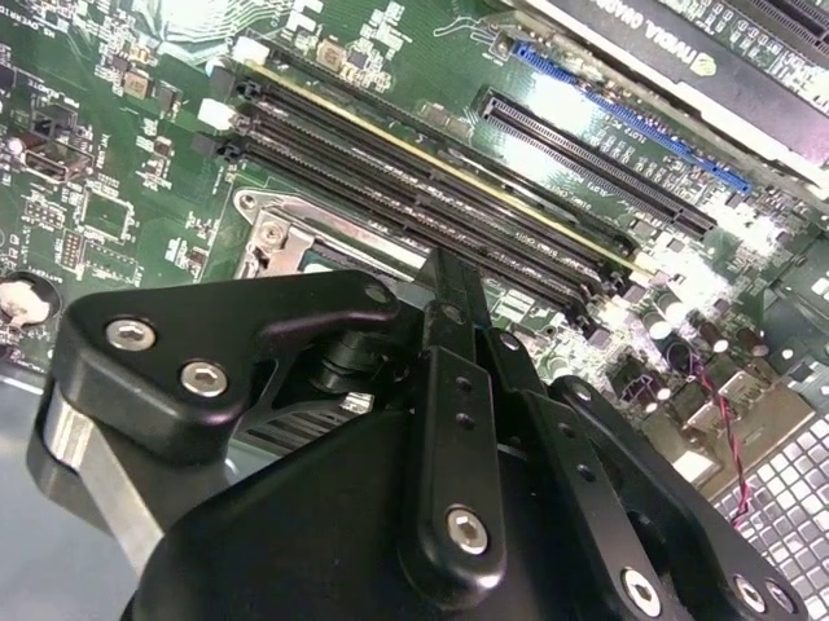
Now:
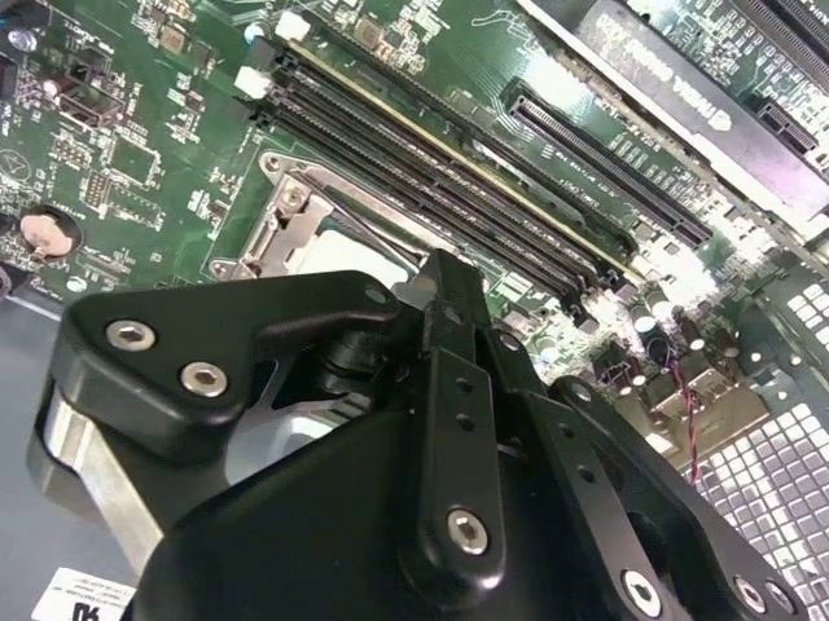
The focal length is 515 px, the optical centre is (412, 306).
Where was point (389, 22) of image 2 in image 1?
[350, 42]
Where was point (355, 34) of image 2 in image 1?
[318, 58]
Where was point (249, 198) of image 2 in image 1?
[227, 241]
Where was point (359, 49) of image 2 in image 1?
[323, 73]
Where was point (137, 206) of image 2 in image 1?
[114, 262]
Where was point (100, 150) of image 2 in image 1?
[72, 208]
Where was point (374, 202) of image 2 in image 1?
[357, 230]
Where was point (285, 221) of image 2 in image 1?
[266, 261]
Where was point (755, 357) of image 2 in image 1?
[787, 354]
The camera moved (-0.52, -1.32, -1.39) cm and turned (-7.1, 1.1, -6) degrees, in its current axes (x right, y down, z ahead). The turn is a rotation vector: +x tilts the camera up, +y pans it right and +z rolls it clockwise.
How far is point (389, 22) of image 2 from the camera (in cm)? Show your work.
In image 1: (350, 42)
Lens distortion: small
Corrected for the turn = (350, 42) rotated by (7.1, -1.1, 6) degrees = (368, -51)
Parallax in y = -51 - 22 = -73 px
Pixels from centre = -51 - 306 = -357 px
Depth = (focal length * move down - pixels from centre * move ahead) / parallax = (515 * (-1.32) - (-357) * (-1.39)) / (-73) = (-679.8 - 496.23) / (-73) = -1176.03 / (-73) = 16.1 cm
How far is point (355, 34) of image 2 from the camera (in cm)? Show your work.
In image 1: (318, 58)
Lens distortion: small
Corrected for the turn = (318, 58) rotated by (7.1, -1.1, 6) degrees = (332, -37)
Parallax in y = -37 - 34 = -71 px
Pixels from centre = -37 - 306 = -343 px
Depth = (focal length * move down - pixels from centre * move ahead) / parallax = (515 * (-1.32) - (-343) * (-1.39)) / (-71) = (-679.8 - 476.77) / (-71) = -1156.57 / (-71) = 16.3 cm
